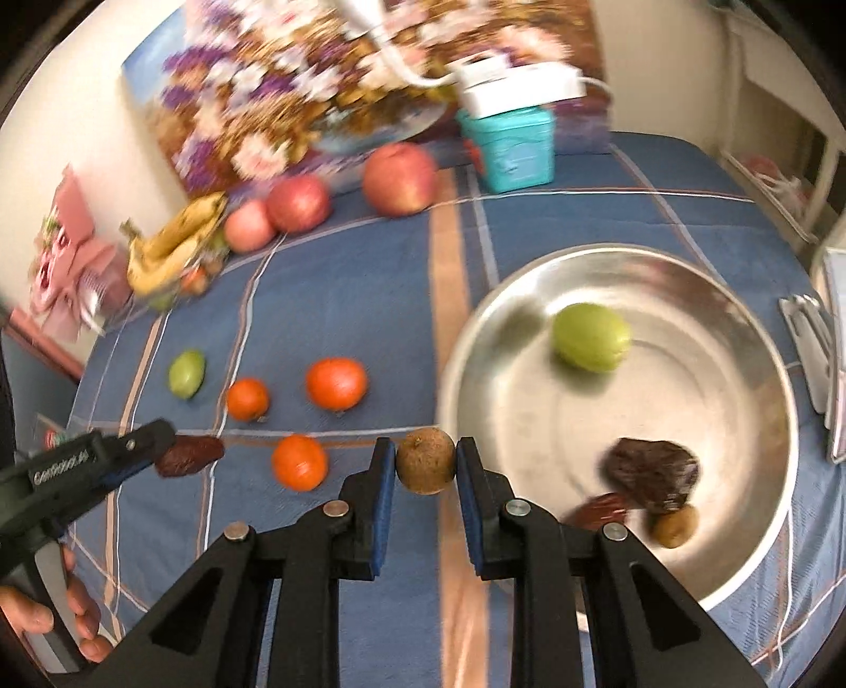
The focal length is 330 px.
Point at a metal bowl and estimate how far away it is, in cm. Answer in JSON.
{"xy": [529, 274], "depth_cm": 19.4}
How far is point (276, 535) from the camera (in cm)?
7.1
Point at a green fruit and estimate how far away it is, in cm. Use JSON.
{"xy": [591, 336], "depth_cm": 16.2}
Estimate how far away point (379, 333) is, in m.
0.239
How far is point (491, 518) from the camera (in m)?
0.076
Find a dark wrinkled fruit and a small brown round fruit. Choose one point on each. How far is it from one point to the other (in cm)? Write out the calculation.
Dark wrinkled fruit: pixel (653, 477), depth ≈ 12.4 cm
Small brown round fruit: pixel (425, 462), depth ≈ 11.5 cm
Gap in the image plane ≈ 11.5 cm
Depth gap = 12.4 - 11.5 = 0.9 cm
Distance = √(gap in the image plane² + depth gap²) = √(11.5² + 0.9²) = 11.5 cm
